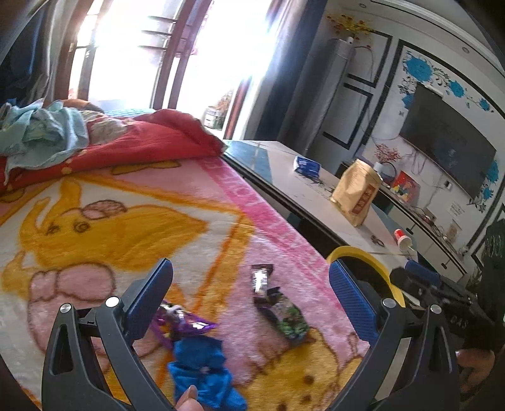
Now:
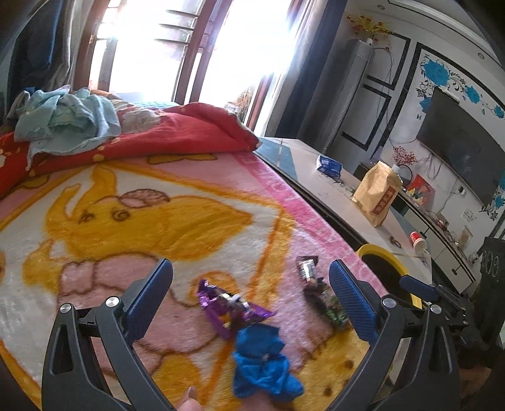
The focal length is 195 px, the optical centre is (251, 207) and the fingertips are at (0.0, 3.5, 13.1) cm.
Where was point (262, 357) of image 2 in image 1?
[200, 370]
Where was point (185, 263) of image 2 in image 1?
[134, 273]
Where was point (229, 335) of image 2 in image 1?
[171, 345]
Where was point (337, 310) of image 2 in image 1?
[294, 323]
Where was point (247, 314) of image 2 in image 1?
[181, 326]
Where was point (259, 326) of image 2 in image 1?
[199, 338]
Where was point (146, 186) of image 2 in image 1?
[107, 197]
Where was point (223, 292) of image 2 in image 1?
[163, 302]
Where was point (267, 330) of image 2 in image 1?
[207, 343]
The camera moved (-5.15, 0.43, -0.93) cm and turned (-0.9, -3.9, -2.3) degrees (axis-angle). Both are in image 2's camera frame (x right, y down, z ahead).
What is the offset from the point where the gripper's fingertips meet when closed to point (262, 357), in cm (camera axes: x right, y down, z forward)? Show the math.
Same point in image 1: (200, 370)
Lens distortion: too large to triangulate
Depth: about 13.7 cm
Right of the camera: about 1.1 cm
Down from the camera: about 13.5 cm
Offset = (right, down, depth) - fingertips = (1.1, 13.5, 13.7) - (0.0, 3.5, 13.1) = (1.1, 10.0, 0.6) cm
Between the fingers? no
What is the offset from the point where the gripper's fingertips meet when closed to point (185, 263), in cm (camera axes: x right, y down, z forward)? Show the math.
Same point in image 1: (134, 273)
Lens distortion: too large to triangulate
Depth: about 21.3 cm
Right of the camera: about -7.7 cm
Down from the camera: about 6.6 cm
Offset = (right, down, depth) - fingertips = (-7.7, 6.6, 21.3) - (0.0, 3.5, 13.1) = (-7.7, 3.1, 8.2) cm
Between the fingers? no
